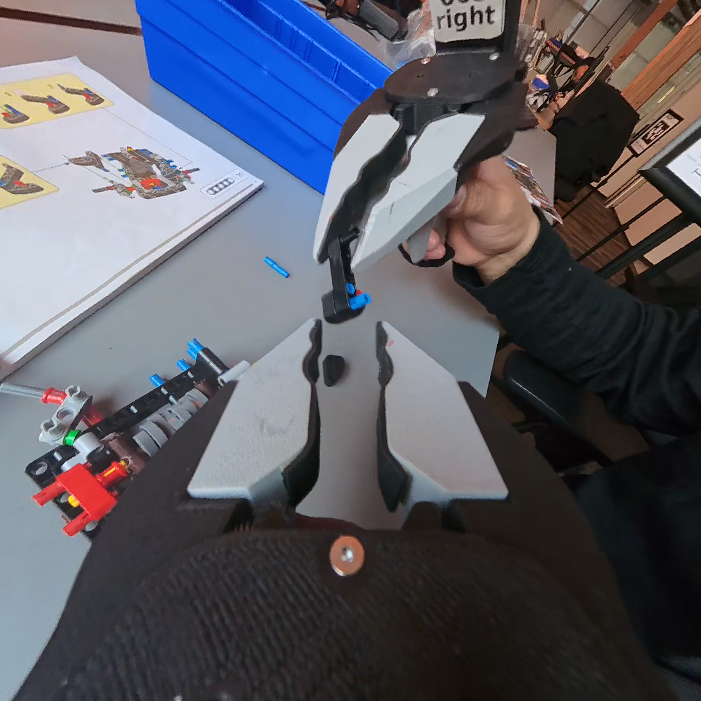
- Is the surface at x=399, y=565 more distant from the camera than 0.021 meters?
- yes
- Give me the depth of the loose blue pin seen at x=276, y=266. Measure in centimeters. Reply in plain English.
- The loose blue pin seen at x=276, y=266 is at a depth of 25 centimeters.
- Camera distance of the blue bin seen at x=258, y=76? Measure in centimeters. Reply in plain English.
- Along the camera's viewing axis, the blue bin seen at x=258, y=76 is 28 centimeters out.
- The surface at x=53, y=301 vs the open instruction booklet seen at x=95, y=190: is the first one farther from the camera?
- no
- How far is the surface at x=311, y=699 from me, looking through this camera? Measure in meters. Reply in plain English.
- The z-distance from the camera to the surface at x=311, y=699 is 0.04 meters.
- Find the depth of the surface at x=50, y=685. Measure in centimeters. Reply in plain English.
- The surface at x=50, y=685 lies at roughly 4 centimeters from the camera.
